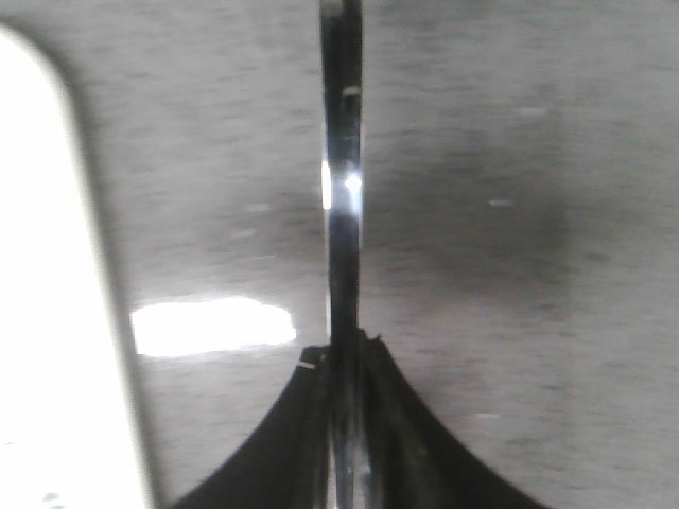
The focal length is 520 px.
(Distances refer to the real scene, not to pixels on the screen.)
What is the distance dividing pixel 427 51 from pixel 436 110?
22 mm

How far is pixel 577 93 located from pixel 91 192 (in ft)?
0.619

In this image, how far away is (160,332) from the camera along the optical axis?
8.08 inches

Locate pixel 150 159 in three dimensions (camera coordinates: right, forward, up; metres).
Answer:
(-0.070, 0.199, 0.031)

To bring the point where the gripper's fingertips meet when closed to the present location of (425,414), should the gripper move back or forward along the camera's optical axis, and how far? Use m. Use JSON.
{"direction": "back", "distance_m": 0.034}

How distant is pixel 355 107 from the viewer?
10.6cm

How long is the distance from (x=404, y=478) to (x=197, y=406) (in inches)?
6.22

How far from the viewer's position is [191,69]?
19.6 centimetres

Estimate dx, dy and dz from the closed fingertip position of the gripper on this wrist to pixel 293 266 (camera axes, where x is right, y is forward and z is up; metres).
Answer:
(-0.020, 0.089, 0.022)

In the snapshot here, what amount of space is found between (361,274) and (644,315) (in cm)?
11.6

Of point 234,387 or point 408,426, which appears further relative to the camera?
point 234,387

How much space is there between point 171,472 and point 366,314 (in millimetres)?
101

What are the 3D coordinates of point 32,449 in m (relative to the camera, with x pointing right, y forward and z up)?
(-0.120, 0.207, -0.081)

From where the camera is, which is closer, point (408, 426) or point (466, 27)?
point (408, 426)

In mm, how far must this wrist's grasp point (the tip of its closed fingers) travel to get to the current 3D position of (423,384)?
104

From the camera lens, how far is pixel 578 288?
0.211 metres

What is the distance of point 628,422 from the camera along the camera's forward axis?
8.55 inches

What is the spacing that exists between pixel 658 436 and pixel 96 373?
229 millimetres

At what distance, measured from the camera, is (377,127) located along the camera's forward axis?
201 millimetres

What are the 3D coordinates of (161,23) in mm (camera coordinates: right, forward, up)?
(-64, 194, 80)

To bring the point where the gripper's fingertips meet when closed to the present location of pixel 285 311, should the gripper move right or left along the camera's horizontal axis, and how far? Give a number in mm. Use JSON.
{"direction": "left", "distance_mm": 23}

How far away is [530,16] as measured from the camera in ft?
0.653

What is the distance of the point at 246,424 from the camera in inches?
8.29

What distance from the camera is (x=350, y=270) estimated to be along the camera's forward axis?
115 mm
